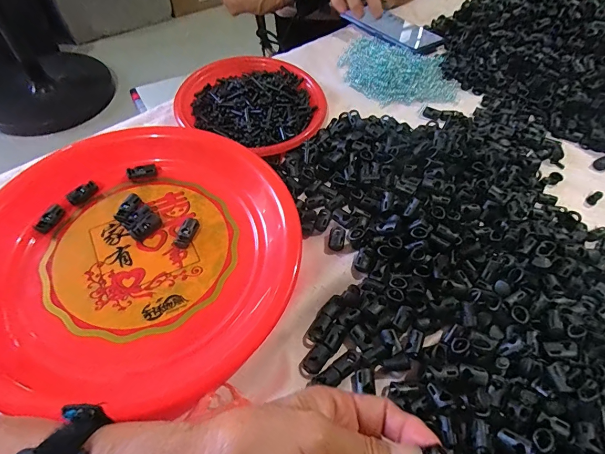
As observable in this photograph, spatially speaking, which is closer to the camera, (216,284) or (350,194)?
(216,284)

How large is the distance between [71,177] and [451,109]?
42.7 centimetres

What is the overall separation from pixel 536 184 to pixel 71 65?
126.9 centimetres

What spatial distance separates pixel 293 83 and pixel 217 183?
0.540ft

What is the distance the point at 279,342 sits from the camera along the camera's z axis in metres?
0.264

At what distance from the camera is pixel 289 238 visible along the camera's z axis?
0.297 m

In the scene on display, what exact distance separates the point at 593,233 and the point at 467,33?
328mm

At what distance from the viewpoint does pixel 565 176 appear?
1.259 feet

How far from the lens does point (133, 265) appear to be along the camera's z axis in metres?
0.291

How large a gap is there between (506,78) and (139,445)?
534 mm

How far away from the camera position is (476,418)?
0.233m

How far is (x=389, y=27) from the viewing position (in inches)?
20.62

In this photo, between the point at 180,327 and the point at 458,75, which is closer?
the point at 180,327

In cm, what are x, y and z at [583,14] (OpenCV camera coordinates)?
(35.7, -26.9, 44.5)

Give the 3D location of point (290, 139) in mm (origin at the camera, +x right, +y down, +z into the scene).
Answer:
(-12, -92, 368)

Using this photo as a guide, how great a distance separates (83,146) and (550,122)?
20.36 inches

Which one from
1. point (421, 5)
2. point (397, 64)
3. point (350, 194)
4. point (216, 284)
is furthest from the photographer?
point (421, 5)

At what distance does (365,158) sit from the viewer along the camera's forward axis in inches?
13.84

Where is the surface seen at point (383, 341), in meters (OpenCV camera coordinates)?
(0.062, 0.088, 0.270)

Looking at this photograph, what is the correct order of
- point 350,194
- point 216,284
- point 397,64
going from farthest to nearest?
point 397,64, point 350,194, point 216,284

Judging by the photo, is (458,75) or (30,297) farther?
(458,75)

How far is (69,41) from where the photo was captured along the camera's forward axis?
130.1 cm

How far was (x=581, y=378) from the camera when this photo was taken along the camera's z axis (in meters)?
0.243
